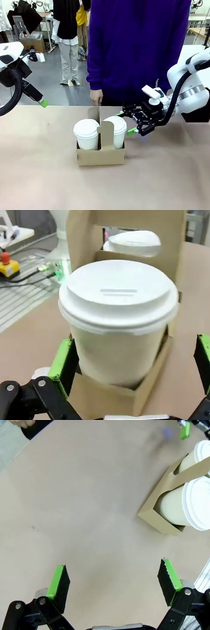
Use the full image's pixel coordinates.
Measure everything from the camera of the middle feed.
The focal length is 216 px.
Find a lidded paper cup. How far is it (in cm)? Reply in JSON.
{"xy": [118, 317], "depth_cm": 13.0}
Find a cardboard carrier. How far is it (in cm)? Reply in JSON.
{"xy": [167, 228], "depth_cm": 17.5}
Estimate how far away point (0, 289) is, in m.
0.71
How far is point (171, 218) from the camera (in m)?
0.17
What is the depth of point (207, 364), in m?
0.11
